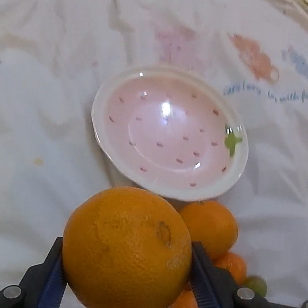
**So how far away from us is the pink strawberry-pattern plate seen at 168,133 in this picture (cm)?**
32.1 cm

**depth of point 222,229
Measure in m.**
0.217 m

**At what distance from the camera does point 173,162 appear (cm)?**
29.9 cm

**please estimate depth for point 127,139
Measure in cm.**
29.4 cm

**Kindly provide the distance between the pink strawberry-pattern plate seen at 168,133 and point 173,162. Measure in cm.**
4.4 cm

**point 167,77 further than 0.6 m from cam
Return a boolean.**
False

